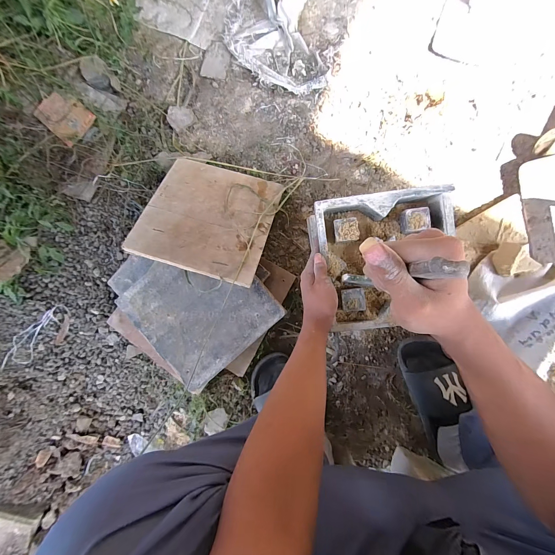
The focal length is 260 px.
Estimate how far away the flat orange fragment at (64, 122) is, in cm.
56.0
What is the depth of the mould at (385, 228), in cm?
46.3
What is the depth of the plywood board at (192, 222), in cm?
52.4
